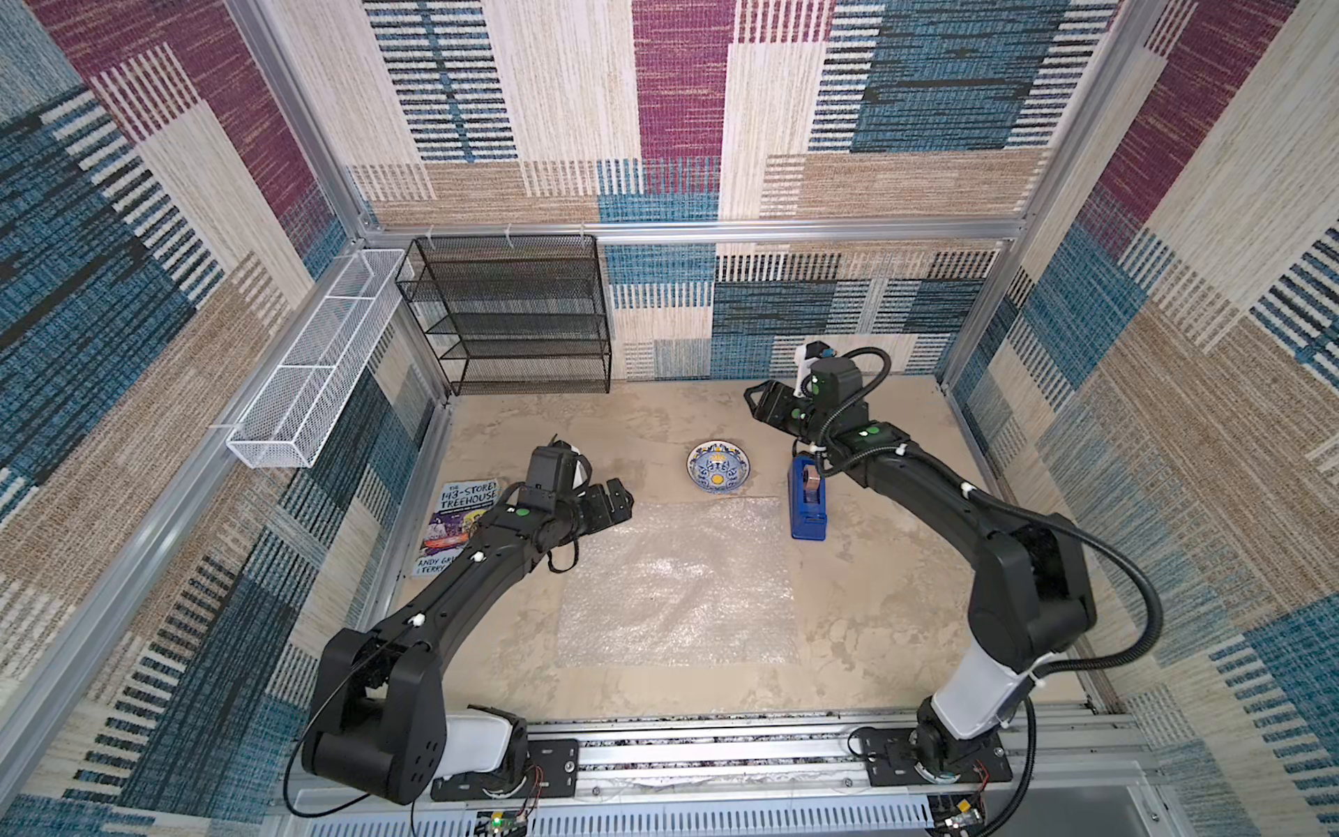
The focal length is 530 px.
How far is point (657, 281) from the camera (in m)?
1.07
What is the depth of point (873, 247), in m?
1.02
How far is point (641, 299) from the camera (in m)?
1.10
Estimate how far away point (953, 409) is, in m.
1.25
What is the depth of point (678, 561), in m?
0.94
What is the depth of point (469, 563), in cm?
54.1
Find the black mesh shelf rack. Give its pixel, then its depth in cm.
(508, 314), 113.4 cm
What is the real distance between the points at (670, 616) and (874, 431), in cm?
45.8
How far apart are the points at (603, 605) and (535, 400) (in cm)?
52.3
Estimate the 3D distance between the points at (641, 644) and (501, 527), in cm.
37.4
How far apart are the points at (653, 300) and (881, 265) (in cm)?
46.1
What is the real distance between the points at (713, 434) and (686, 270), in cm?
34.5
